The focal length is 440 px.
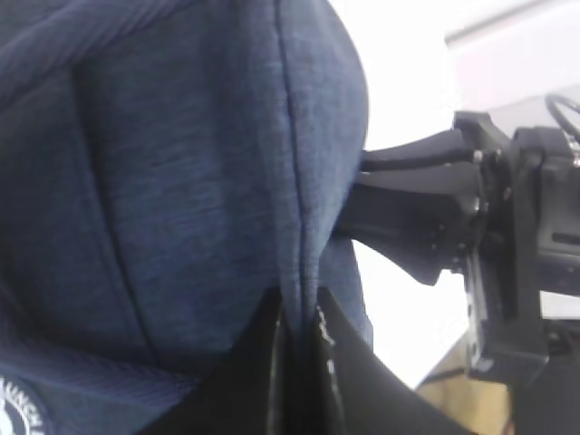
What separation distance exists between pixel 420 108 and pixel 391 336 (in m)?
0.377

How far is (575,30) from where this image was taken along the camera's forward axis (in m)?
0.782

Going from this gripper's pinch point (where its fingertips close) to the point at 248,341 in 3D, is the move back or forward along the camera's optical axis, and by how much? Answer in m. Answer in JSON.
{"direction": "back", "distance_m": 0.032}

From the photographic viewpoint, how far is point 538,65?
84.4 cm

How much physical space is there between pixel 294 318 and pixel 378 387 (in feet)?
0.095

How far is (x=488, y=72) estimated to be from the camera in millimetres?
892

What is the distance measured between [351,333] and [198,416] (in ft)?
0.122

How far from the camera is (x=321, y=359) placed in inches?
3.31

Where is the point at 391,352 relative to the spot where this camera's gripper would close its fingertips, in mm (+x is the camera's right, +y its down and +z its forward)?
(129, 160, 455)

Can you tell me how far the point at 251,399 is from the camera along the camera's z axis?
0.069m

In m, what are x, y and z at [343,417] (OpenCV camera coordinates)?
(0.008, 0.031, 0.064)

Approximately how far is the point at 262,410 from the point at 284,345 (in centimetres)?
2.5

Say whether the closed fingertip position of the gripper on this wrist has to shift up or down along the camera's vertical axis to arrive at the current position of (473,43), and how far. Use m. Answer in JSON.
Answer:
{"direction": "up", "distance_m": 0.342}

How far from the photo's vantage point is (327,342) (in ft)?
0.286

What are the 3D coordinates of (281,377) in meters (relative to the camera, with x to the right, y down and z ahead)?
(-0.001, 0.030, 0.076)

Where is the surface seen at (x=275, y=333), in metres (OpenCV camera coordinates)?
(-0.003, 0.026, 0.090)

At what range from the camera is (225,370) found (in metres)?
0.078

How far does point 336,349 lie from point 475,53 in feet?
3.051

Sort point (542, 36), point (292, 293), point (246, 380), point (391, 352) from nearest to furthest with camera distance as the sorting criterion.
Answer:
point (246, 380)
point (292, 293)
point (391, 352)
point (542, 36)

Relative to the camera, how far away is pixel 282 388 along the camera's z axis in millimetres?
72

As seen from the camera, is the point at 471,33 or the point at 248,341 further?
the point at 471,33

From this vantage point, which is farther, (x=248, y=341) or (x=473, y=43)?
(x=473, y=43)

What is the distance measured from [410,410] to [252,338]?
3.4cm

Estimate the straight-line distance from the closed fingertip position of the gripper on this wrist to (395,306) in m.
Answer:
0.505

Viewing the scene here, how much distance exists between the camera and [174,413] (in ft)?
0.213

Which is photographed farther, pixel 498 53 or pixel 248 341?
pixel 498 53

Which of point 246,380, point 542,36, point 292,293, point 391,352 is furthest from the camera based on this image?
point 542,36
